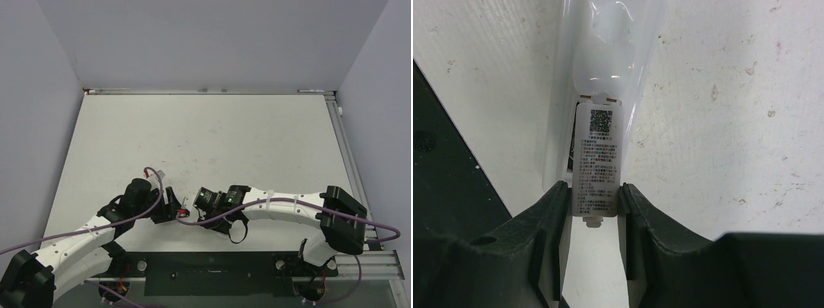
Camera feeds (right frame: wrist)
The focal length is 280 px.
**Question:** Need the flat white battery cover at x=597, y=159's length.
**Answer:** 55 mm.

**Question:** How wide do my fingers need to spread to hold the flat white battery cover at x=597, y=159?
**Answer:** 23 mm.

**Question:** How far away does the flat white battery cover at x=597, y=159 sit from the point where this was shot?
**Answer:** 137 mm.

